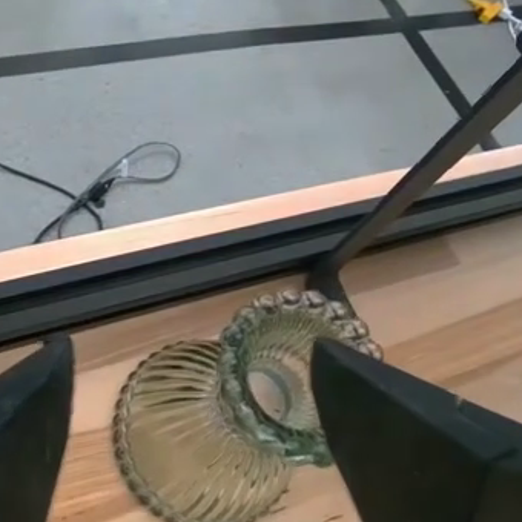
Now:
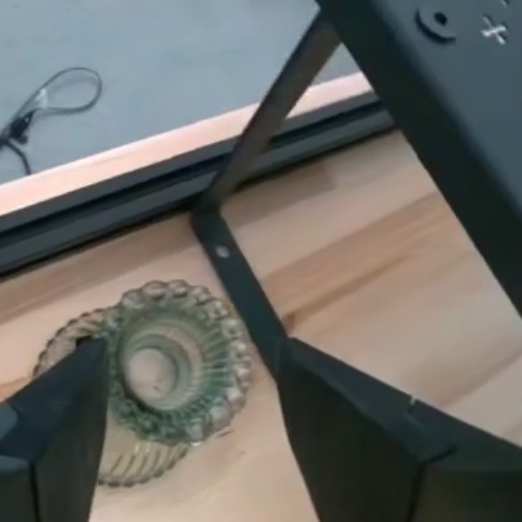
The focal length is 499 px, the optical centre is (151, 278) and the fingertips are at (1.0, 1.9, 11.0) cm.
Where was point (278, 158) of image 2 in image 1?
[407, 227]
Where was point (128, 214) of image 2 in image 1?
[247, 267]
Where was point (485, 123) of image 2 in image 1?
out of view
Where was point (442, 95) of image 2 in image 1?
out of view
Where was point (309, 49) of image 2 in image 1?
[495, 100]
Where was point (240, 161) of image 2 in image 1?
[375, 224]
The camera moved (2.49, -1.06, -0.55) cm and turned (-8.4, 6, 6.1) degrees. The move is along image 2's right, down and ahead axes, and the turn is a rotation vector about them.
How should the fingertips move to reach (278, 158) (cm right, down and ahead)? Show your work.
In image 1: (407, 227)
Lens distortion: small
With the camera's turn undone = (407, 227) rotated by (8.4, -6, -6.1) degrees = (340, 132)
Shift in x = 340 − 278 = 62 px
Pixels from centre = 340 − 151 = 189 px
Depth = (focal length × move right − pixels from centre × move ahead) / shift = (499 × 2.49 − 189 × (-0.55)) / 62 = (1242.51 − (-103.95)) / 62 = 1346.46 / 62 = 21.7 cm
Right of the camera = (x − centre x) × depth / focal length = (278 − 151) × 21.7 / 499 = 5.5 cm
Down from the camera = (y − centre y) × depth / focal length = (158 − 278) × 21.7 / 499 = -5.2 cm
Offset = (right, down, depth) − fingertips = (5.5, -5.2, 21.7) − (1.0, 1.9, 11.0) = (4.5, -7.1, 10.7) cm
Between the fingers? no
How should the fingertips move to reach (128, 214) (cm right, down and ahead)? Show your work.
In image 1: (247, 267)
Lens distortion: small
With the camera's turn undone = (247, 267) rotated by (8.4, -6, -6.1) degrees = (189, 186)
Shift in x = 189 − 128 = 61 px
Pixels from centre = 189 − 151 = 38 px
Depth = (focal length × move right − pixels from centre × move ahead) / shift = (499 × 2.49 − 38 × (-0.55)) / 61 = (1242.51 − (-20.9)) / 61 = 1263.41 / 61 = 20.7 cm
Right of the camera = (x − centre x) × depth / focal length = (128 − 151) × 20.7 / 499 = -1.0 cm
Down from the camera = (y − centre y) × depth / focal length = (214 − 278) × 20.7 / 499 = -2.7 cm
Offset = (right, down, depth) − fingertips = (-1.0, -2.7, 20.7) − (1.0, 1.9, 11.0) = (-2.0, -4.6, 9.7) cm
Between the fingers? no
